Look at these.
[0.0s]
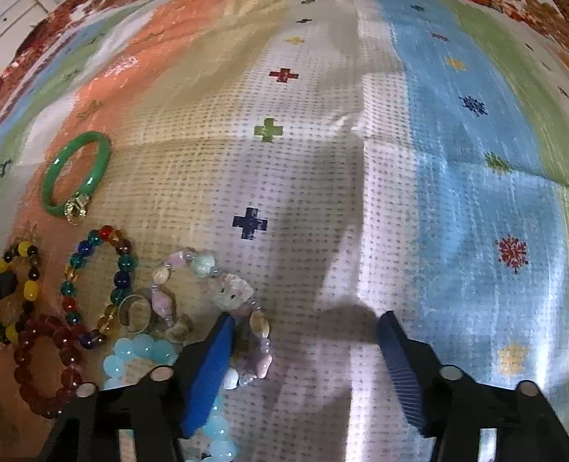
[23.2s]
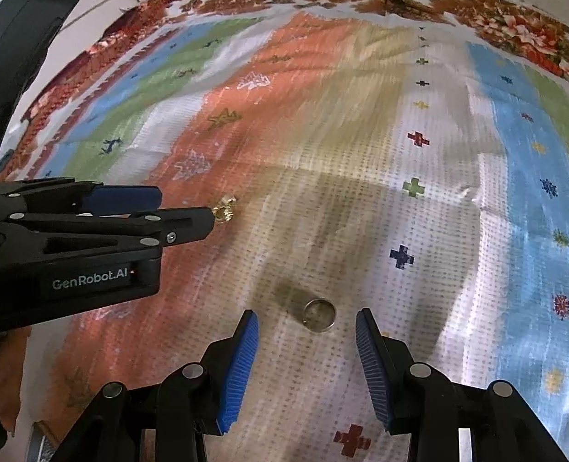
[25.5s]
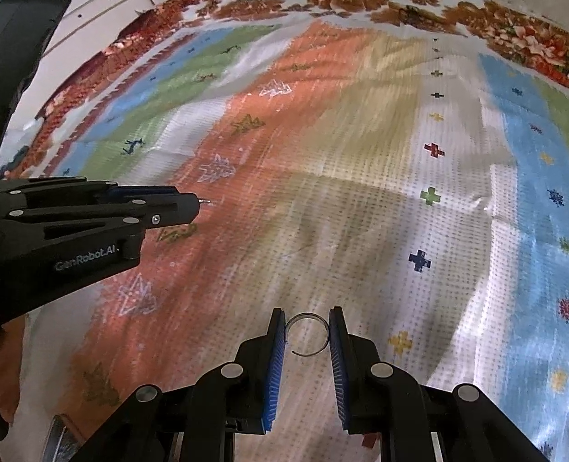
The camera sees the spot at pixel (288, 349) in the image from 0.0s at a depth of 110 millimeters.
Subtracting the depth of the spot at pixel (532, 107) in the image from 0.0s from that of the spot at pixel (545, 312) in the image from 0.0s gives -65 millimeters.
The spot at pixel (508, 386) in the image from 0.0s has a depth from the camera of 90 millimeters.
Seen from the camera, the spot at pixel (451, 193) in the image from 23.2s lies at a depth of 185 millimeters.
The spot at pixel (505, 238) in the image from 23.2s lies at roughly 161 millimeters from the camera.
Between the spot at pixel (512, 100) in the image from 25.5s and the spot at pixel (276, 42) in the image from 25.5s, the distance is 383 millimeters.
